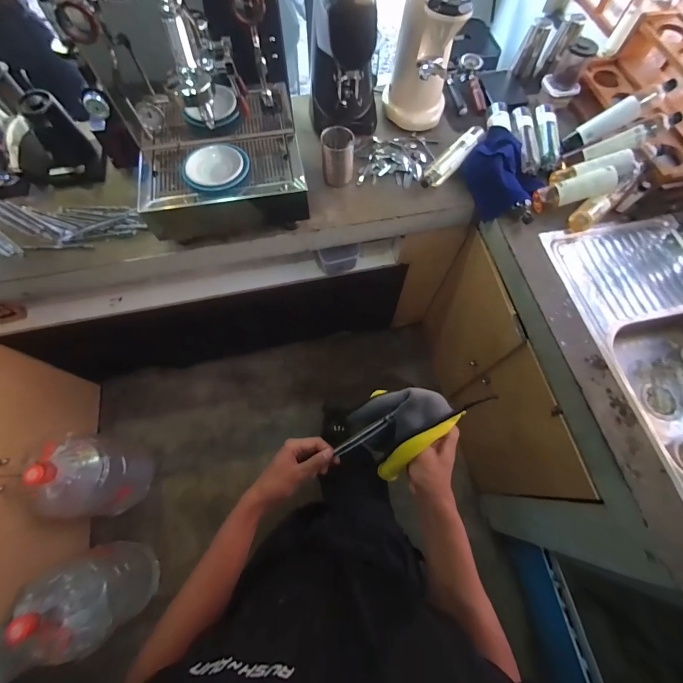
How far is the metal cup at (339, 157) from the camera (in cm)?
97.4
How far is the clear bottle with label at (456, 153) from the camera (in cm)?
102.8
